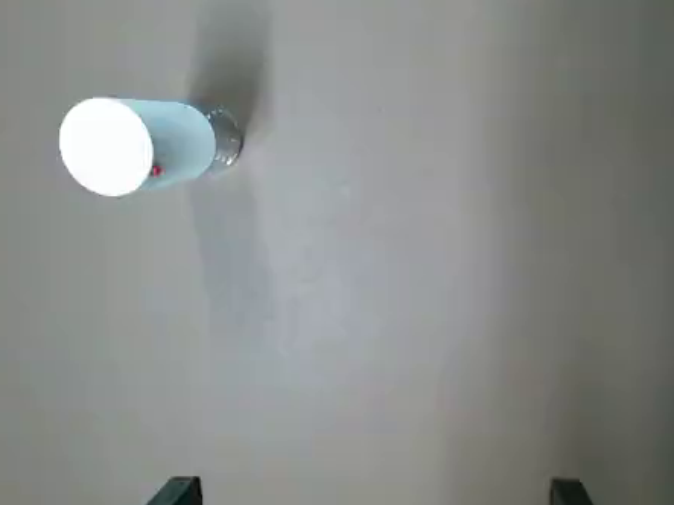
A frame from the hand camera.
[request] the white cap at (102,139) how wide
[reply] I'd estimate 0.059 meters.
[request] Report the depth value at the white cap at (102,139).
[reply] The depth is 0.363 meters.
